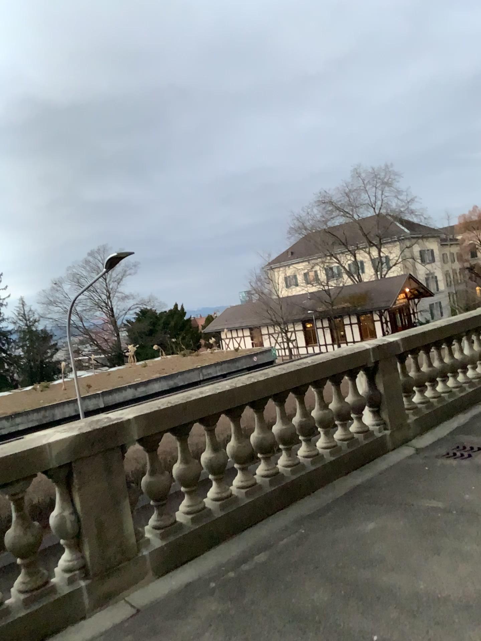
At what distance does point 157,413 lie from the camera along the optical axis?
12.0ft

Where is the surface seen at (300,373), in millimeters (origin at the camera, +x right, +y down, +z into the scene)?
(535, 521, 4633)

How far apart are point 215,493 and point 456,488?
5.86 ft

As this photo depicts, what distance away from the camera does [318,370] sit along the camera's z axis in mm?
4793

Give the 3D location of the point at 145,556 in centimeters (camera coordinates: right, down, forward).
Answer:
(-61, 156, 342)

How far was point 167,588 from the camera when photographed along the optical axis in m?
3.25

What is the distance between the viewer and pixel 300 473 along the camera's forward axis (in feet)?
14.6

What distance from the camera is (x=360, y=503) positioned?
13.2 feet

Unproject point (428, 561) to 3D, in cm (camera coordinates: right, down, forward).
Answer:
(106, 138, 296)

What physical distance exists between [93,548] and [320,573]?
137 cm

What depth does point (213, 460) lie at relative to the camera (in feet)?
13.2

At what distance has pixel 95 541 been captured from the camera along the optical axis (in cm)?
323

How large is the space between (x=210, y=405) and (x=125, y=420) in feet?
2.38

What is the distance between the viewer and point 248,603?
114 inches

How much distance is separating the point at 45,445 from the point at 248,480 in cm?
171

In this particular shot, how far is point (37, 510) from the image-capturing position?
306cm
